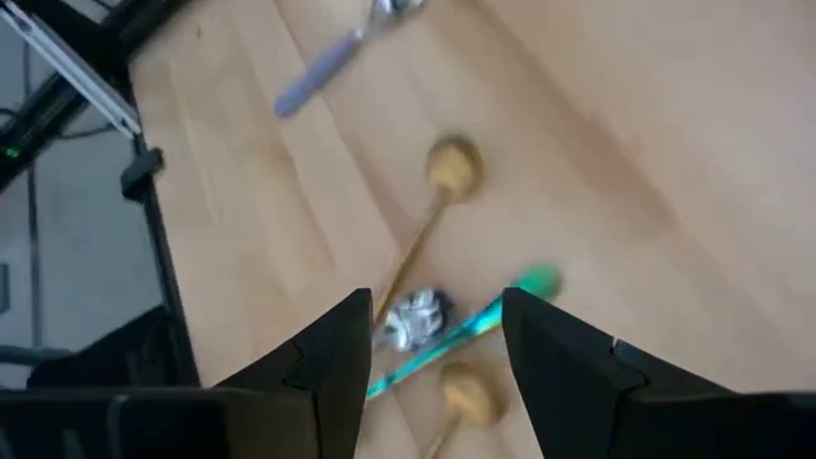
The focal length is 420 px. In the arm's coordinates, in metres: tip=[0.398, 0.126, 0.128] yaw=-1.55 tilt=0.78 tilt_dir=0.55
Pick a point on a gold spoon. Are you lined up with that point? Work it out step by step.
Gold spoon: at (454, 160)
Spot straight below the gripper: (537, 330)
Offset right in the picture ~ -0.037 m
Offset up in the picture ~ 0.102 m
Picture right, in the arm's axes = (cos(yaw), sin(yaw)) = (cos(-1.55), sin(-1.55)) = (0.021, -1.000)
Picture up, in the arm's axes = (-sin(yaw), cos(yaw)) = (1.000, 0.021)
Move = offset right * picture right + offset up * picture up = -0.037 * (0.021, -1.000) + 0.102 * (1.000, 0.021) = (0.101, 0.039) m
Target = tip + move = (0.398, 0.126) + (0.101, 0.039) = (0.499, 0.165) m
Distance to move = sqrt(0.101**2 + 0.039**2) = 0.108 m
Lined up (within 0.02 m)? 0.108 >= 0.02, so no
